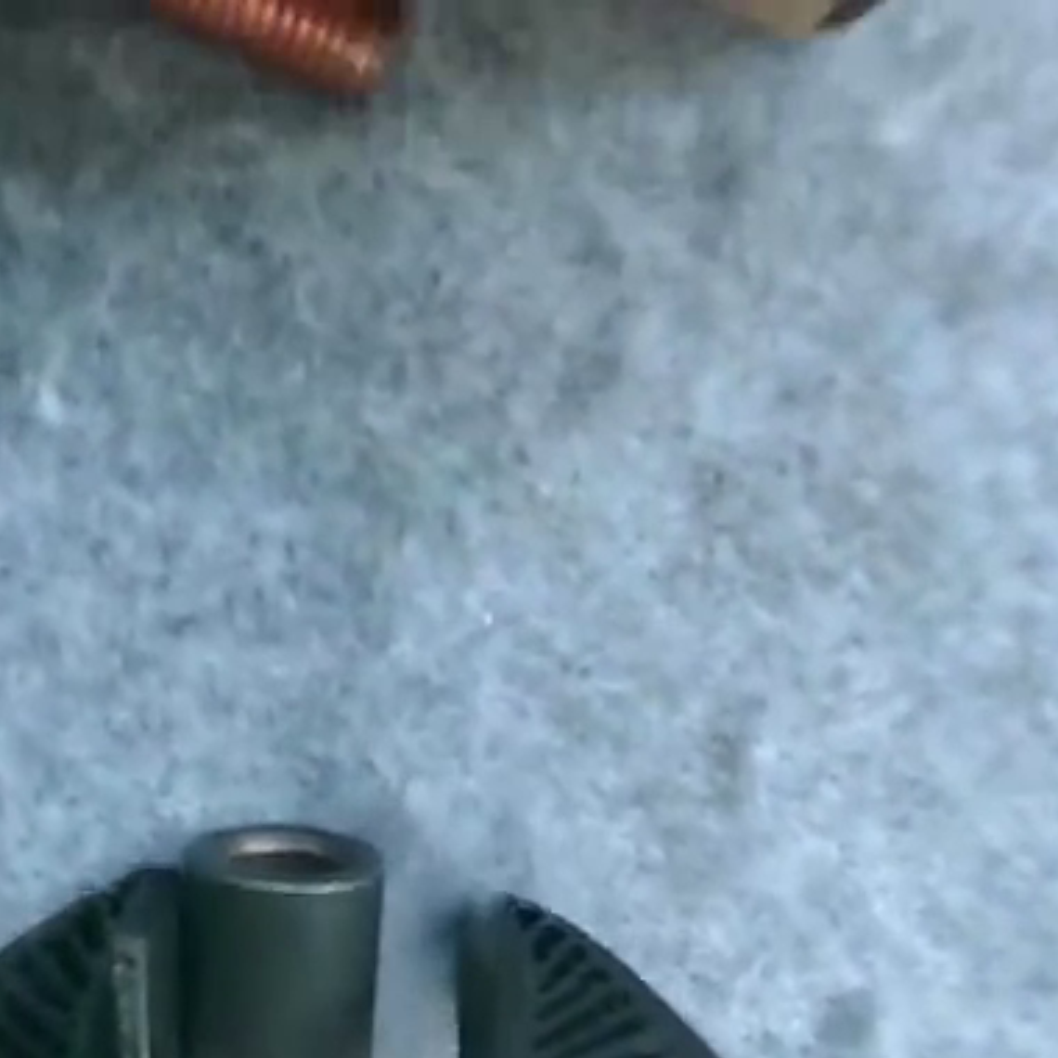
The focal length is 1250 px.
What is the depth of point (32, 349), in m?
0.110
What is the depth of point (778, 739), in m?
0.116
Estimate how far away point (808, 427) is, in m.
0.111
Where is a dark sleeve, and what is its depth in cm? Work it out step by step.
Position in the image: (274, 1034)
Endpoints: (177, 1029), (371, 1049)
Apparent size = sqrt((371 - 177)^2 + (1049 - 1029)^2) = 195 px
True size ≈ 1.7 cm
Distance = focal length * true size / apparent size = 1250 * 1.7 / 195 = 10.9 cm
